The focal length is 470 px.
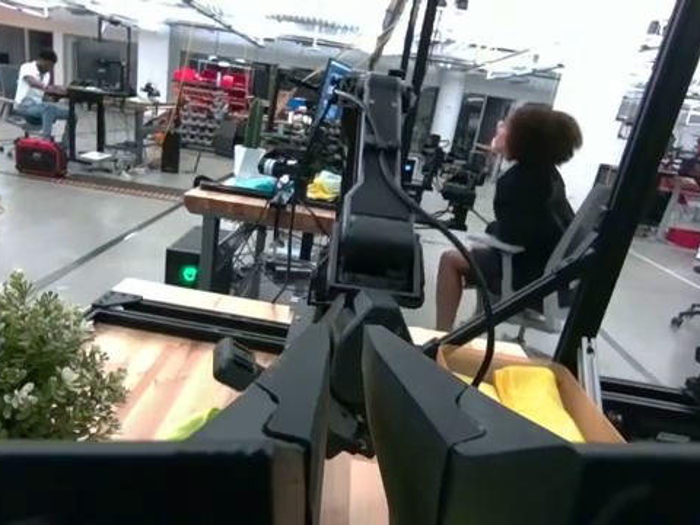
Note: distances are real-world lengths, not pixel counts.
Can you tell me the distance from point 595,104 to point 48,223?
196.15 inches

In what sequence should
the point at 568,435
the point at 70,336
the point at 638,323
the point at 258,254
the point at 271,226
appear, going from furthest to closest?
the point at 638,323 → the point at 258,254 → the point at 271,226 → the point at 568,435 → the point at 70,336

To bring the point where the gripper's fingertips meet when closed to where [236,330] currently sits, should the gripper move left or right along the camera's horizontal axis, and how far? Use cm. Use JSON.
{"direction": "left", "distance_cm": 18.5}

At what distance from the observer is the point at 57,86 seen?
474.4 centimetres

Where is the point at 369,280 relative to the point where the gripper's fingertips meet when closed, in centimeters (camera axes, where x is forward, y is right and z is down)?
(29.1, 1.5, -0.5)

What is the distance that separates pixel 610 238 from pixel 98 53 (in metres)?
5.493

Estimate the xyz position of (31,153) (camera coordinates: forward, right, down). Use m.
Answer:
(4.867, -3.490, -1.193)

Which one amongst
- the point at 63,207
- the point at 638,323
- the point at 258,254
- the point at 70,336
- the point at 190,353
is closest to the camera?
the point at 70,336

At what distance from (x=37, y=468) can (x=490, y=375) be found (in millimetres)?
727

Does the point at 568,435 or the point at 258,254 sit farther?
the point at 258,254

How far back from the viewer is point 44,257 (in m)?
3.091

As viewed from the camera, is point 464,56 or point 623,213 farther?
point 464,56

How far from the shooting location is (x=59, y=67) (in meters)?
4.863

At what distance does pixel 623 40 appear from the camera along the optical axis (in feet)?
14.390

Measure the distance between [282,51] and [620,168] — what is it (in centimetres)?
453.6

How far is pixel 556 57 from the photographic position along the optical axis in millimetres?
4553

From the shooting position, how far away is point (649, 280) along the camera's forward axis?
15.720 feet

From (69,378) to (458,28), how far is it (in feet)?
16.501

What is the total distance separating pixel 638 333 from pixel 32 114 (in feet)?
19.567

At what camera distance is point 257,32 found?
4305 millimetres

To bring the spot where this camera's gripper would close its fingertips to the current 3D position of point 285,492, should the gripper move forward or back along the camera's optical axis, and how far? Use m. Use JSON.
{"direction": "back", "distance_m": 0.074}

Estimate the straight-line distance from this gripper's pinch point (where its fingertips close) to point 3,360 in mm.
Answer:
308

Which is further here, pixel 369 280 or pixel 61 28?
pixel 61 28

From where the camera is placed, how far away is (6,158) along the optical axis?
5062 mm

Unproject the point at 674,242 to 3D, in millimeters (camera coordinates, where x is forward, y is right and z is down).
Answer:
(5532, 3587, -217)

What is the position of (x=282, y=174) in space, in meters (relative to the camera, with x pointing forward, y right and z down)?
(1.943, -0.284, -0.364)

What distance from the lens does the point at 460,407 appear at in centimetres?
6.8
